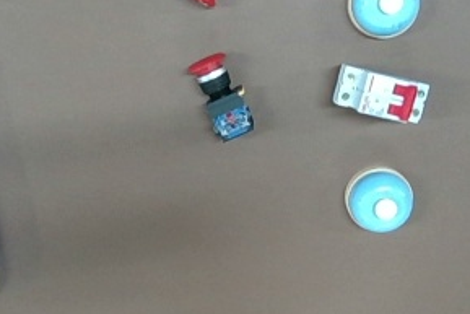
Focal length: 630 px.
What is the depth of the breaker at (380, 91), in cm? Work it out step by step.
Actual size ≈ 3.7 cm
Edge pixels: (374, 118), (385, 75)
Size in the image = √((385 - 374)² + (118 - 75)²) = 44 px
Depth = focal length × actual size / size in the image = 630 × 3.7 / 44 = 53.0 cm
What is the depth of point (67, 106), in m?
0.62
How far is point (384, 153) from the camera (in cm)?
61.3
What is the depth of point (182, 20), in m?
0.60
